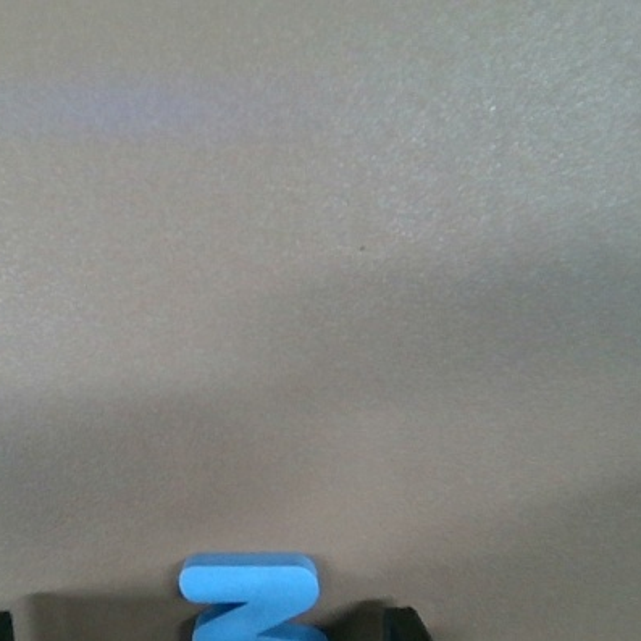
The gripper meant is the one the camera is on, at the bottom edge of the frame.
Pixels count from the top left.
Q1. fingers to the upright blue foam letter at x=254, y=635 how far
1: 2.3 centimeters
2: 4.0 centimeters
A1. 1: 2.3 centimeters

